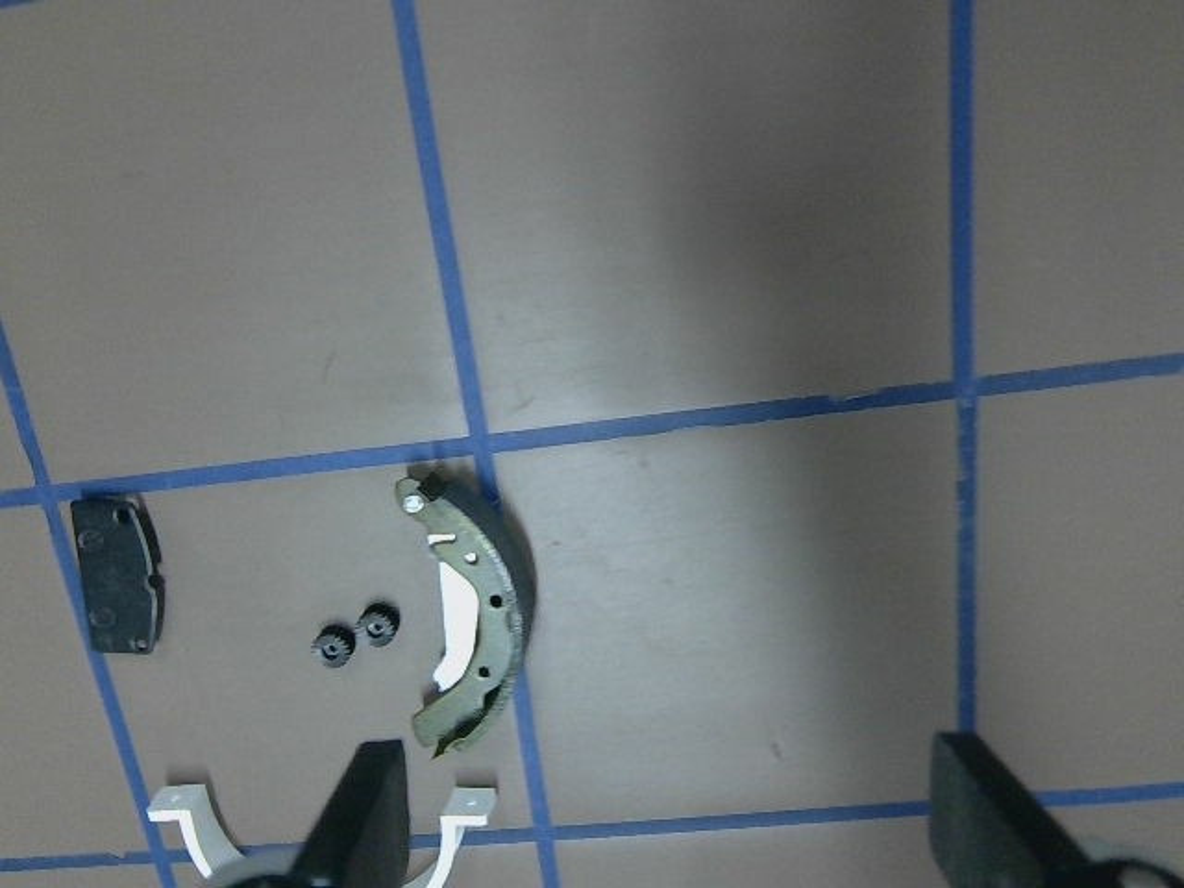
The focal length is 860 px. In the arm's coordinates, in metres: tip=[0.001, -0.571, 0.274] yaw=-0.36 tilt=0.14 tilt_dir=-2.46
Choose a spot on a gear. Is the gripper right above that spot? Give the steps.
Gear: pixel (335, 646)
Spot straight below the gripper: (662, 433)
Error right in the image ≈ -0.182 m
Error up in the image ≈ -0.120 m
Image right, in the arm's axes = (cos(yaw), sin(yaw)) = (cos(-0.36), sin(-0.36)) = (0.936, -0.352)
Image up, in the arm's axes = (-sin(yaw), cos(yaw)) = (0.352, 0.936)
Move = error right × image right + error up × image up = -0.182 × (0.936, -0.352) + (-0.120) × (0.352, 0.936) = (-0.213, -0.048) m
Target = tip + move = (0.001, -0.571) + (-0.213, -0.048) = (-0.212, -0.619) m
Length of the move = √((-0.213)² + (-0.048)²) = 0.218 m
Lined up (within 0.02 m)? 0.218 ≥ 0.02, so no
